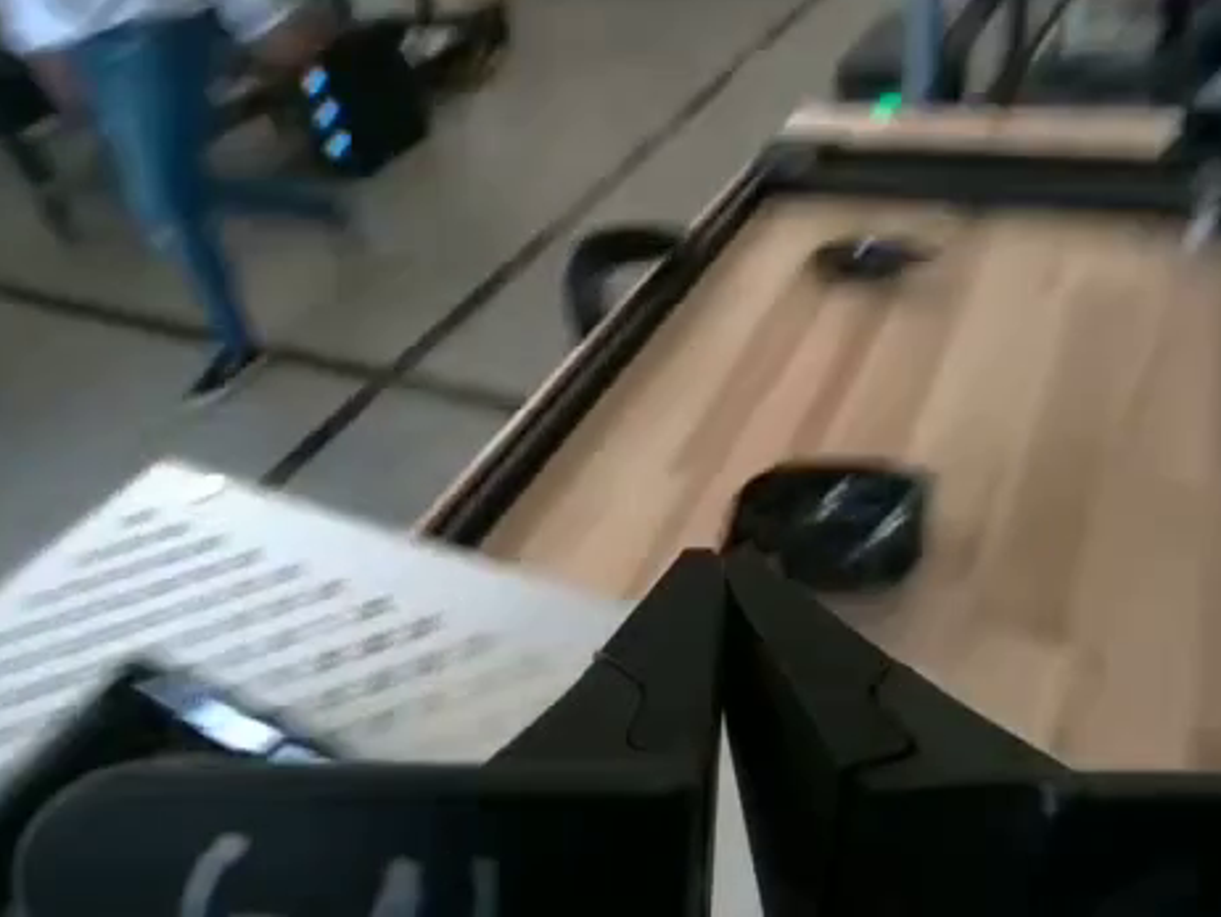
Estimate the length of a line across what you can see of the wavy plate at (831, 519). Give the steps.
True span ≈ 8.6 cm
Edge pixels: (730, 527), (923, 527)
Span in pixels = 923 - 730 = 193 px
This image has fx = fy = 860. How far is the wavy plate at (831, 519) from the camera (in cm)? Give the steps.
Depth = focal length · true span / span in pixels = 860 · 8.6 / 193 = 38.3 cm
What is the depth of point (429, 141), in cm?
362.9
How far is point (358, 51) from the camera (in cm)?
322.5
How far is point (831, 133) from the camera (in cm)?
75.4
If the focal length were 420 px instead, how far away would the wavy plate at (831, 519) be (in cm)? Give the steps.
Depth = focal length · true span / span in pixels = 420 · 8.6 / 193 = 18.7 cm
